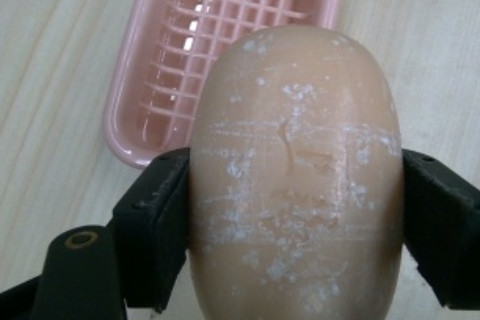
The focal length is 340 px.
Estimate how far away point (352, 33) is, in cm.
17.5
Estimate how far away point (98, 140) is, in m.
0.17
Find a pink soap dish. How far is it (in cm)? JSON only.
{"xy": [165, 63], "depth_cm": 15.9}
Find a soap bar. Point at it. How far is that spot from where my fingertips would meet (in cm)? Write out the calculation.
Where the fingertips would meet: at (291, 173), depth ≈ 11.4 cm
Soap bar: at (295, 181), depth ≈ 7.4 cm
Forward = object depth − fingertip depth = 7.4 − 11.4 = -4.0 cm
Right of the fingertips ≈ -0.2 cm
Down from the fingertips ≈ -0.1 cm
Total distance = √(forward² + right² + down²) = √((-4.0)² + (-0.2)² + (-0.1)²) = 4.0 cm
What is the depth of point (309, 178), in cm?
7.4
